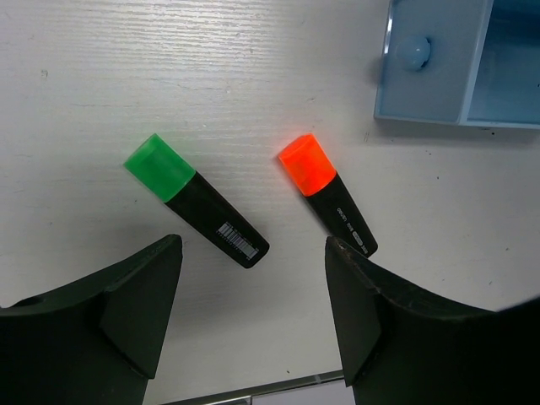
excess range of the surface at (341,23) relative to the surface at (436,384) = 14.6 cm.
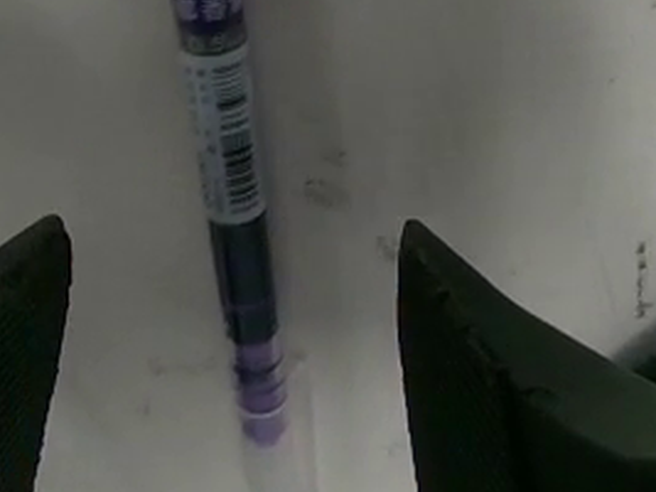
excess range of the surface at (205,451) relative to the surface at (313,38) = 6.8 cm.
